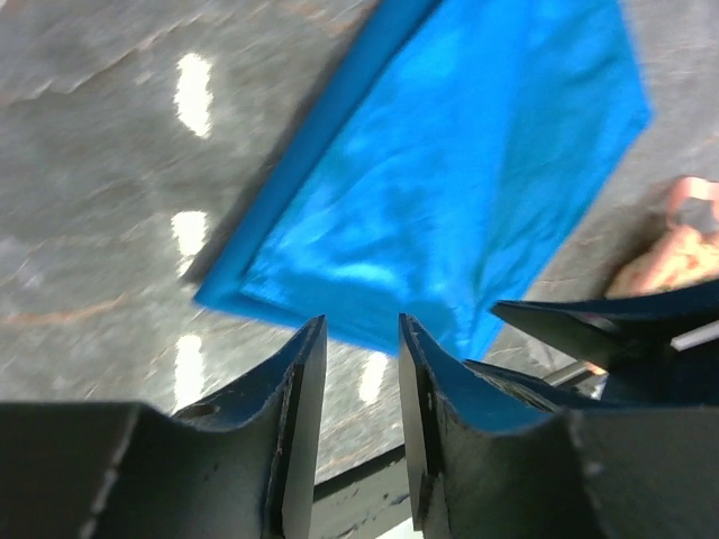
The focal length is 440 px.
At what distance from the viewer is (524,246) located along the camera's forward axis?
317 millimetres

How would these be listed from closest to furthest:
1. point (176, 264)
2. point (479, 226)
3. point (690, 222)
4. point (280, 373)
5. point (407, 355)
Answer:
point (280, 373) → point (407, 355) → point (176, 264) → point (479, 226) → point (690, 222)

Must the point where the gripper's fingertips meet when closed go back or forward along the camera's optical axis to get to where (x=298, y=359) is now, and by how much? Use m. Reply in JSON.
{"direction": "back", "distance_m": 0.046}

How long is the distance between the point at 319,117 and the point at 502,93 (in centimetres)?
10.8

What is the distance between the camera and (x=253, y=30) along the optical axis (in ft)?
0.476

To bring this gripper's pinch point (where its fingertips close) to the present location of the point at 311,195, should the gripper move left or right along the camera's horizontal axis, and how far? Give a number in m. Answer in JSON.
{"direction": "left", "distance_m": 0.021}

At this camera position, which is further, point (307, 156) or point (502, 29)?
point (502, 29)

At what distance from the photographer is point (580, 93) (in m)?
0.264

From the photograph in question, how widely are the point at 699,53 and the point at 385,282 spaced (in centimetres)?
31.1

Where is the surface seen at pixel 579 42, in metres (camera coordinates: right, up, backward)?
(0.117, 0.126, -0.240)

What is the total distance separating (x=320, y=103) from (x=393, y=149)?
0.044 metres

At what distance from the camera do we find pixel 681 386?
0.657ft

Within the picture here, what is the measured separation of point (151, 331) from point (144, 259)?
3.4 centimetres

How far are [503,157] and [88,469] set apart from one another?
10.09 inches

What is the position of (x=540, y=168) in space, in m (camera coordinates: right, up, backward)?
(0.112, 0.066, -0.281)

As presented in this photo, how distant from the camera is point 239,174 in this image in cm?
16.8

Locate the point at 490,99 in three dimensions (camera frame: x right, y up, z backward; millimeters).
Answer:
(63, 87, -221)

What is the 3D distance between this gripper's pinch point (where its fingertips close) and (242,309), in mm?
66

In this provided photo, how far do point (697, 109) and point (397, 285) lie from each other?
1.096ft

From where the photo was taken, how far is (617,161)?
335 mm

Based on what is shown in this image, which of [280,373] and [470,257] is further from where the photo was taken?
[470,257]

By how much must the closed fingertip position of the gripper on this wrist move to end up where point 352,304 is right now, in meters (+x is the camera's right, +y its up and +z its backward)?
(-0.006, 0.001, -0.087)

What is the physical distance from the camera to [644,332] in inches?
8.69

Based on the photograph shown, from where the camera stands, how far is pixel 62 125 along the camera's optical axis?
128 millimetres

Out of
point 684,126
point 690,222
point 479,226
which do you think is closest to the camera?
point 479,226

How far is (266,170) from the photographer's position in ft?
0.569

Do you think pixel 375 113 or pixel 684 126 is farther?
pixel 684 126
